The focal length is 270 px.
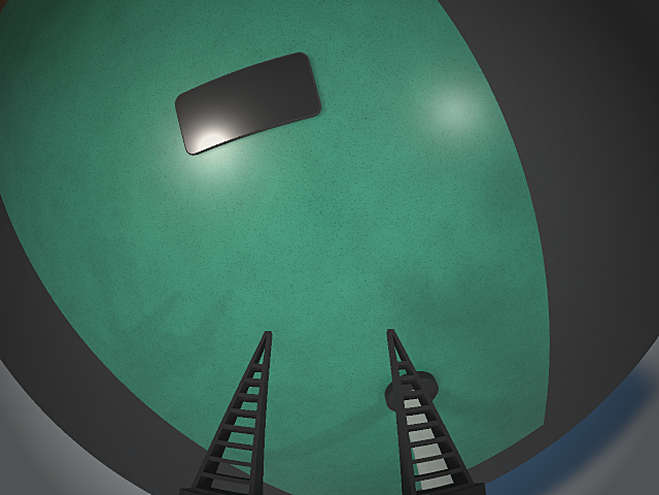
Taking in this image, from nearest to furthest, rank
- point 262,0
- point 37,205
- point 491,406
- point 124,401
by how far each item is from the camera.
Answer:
point 262,0 < point 37,205 < point 491,406 < point 124,401

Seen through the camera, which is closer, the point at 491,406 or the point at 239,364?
the point at 239,364

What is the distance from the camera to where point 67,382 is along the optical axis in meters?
1.26

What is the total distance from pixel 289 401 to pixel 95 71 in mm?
579

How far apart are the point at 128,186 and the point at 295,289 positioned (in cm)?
25.1

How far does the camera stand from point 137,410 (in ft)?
4.31

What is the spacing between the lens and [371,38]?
225 millimetres

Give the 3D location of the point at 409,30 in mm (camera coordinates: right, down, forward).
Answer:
(89, -240, 221)

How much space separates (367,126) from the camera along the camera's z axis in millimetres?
260

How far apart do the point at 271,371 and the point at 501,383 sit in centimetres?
44.6

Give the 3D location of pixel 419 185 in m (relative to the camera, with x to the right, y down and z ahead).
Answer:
(0.100, -0.069, 0.283)

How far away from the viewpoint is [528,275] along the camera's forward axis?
1.091ft

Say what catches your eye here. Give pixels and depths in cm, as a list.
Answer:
- phone (247, 102): 23.8 cm

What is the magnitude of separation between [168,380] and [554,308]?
5.804ft

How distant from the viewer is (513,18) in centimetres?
64.8

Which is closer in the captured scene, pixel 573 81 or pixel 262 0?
pixel 262 0

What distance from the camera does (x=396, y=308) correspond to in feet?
1.10

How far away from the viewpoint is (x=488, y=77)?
757 millimetres
